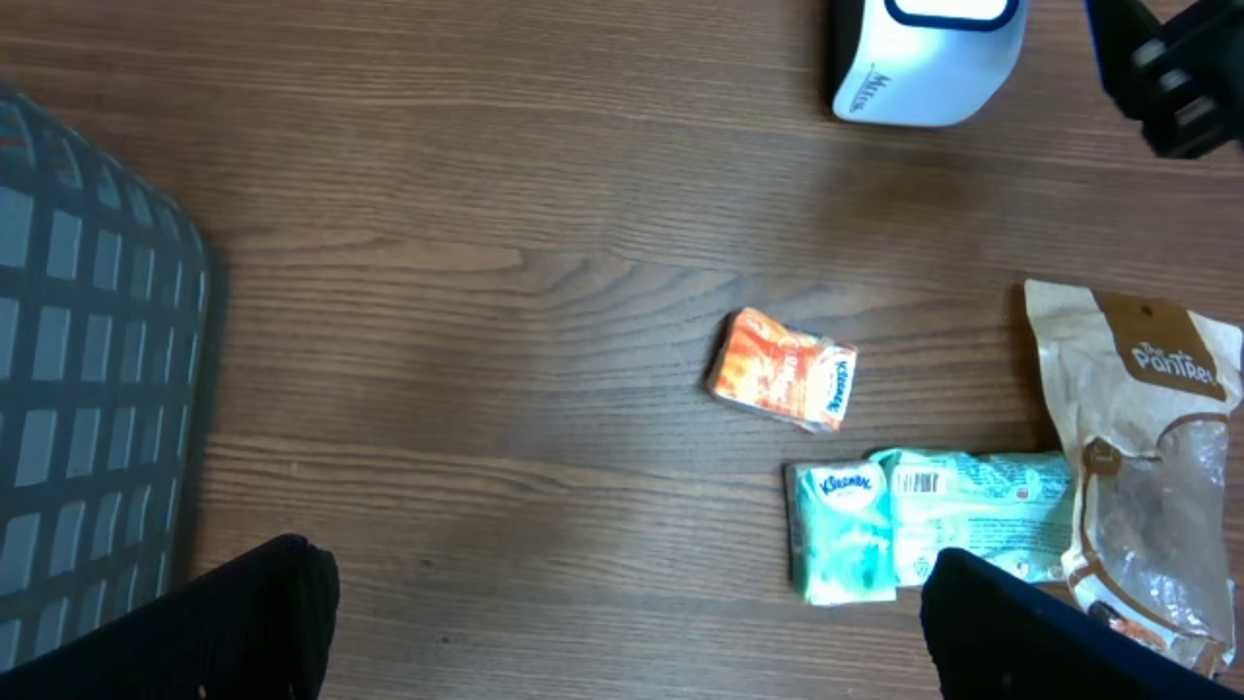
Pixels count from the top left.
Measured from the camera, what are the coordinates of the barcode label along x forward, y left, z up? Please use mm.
[355, -165, -74]
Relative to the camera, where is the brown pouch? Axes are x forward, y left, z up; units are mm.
[356, -292, -4]
